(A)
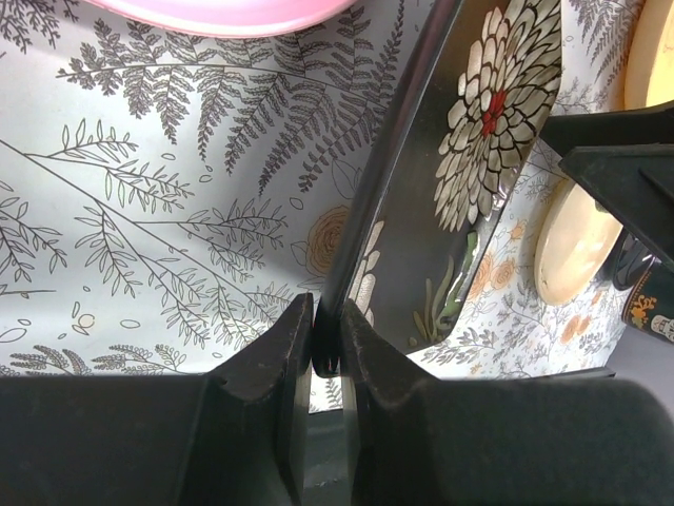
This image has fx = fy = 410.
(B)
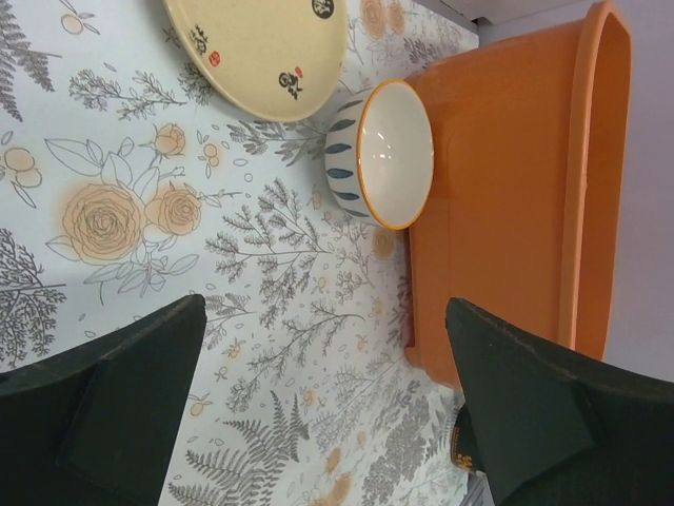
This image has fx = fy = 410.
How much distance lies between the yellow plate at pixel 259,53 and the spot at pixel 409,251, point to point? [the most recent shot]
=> Roughly 25.8 cm
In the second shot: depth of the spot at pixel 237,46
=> Roughly 25.0 cm
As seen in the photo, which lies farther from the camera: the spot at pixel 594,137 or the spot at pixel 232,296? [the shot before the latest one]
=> The spot at pixel 594,137
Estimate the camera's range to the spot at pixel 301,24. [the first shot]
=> Roughly 13.5 cm
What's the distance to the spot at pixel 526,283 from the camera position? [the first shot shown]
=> Roughly 37.4 cm
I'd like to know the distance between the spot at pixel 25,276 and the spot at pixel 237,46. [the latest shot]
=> Roughly 17.2 cm
